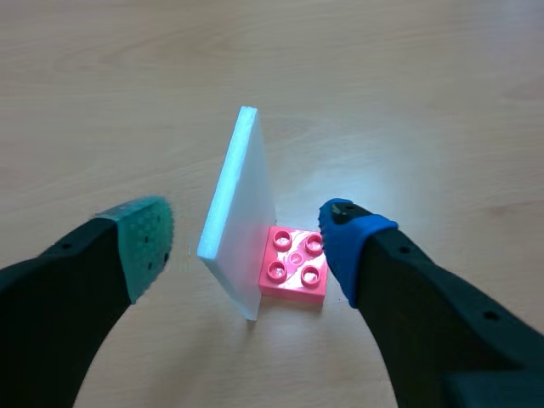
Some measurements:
(1) how much behind the white card near (239,205) is the spot at (207,104)
Report lengths in cm.
Solution: 14.2 cm
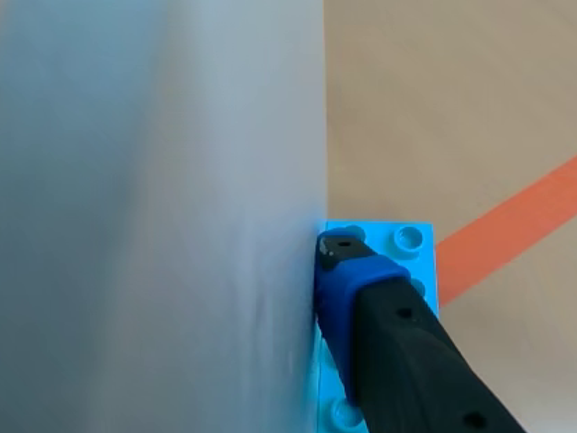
(2) how much behind the light blue studded plastic brick near (411,242) is the spot at (512,29)
Report lengths in cm.
Solution: 10.1 cm
